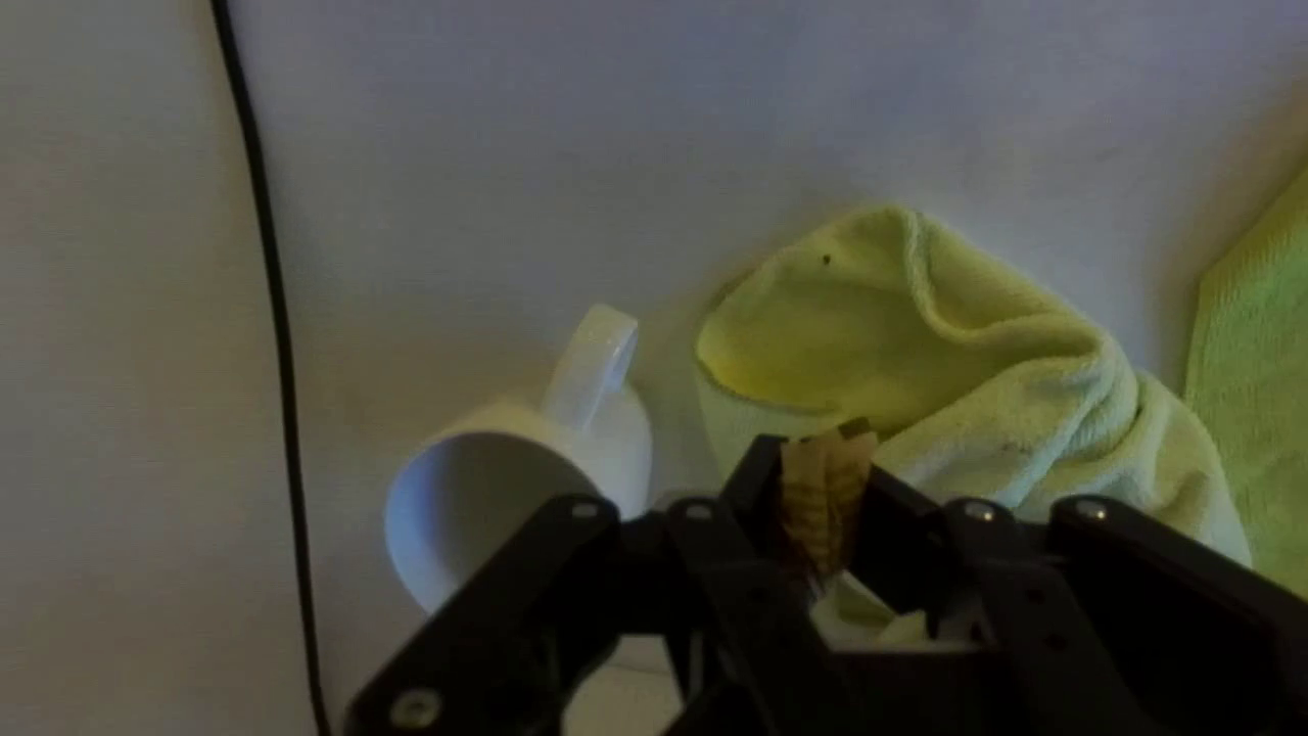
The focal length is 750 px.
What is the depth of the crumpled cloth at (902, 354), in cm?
27.8
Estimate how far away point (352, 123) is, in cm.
31.9
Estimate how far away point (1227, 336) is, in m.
0.275
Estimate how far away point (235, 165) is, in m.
0.336
